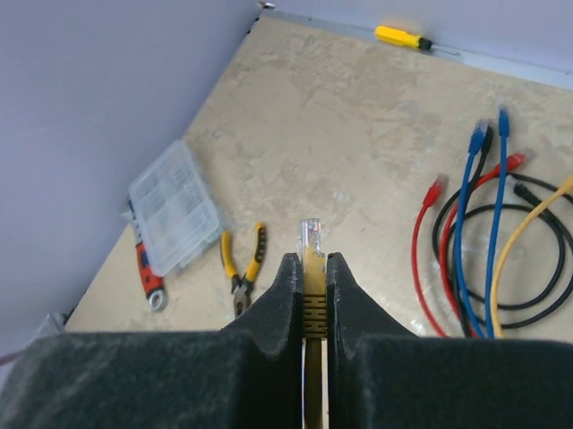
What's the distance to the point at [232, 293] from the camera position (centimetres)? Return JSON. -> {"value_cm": 56.2}
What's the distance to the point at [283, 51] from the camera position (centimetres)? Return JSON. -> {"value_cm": 67.6}
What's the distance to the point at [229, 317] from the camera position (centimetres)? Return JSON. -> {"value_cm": 55.7}
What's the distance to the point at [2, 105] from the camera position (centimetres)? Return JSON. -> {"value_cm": 59.7}
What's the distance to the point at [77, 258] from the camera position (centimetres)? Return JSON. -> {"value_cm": 77.7}
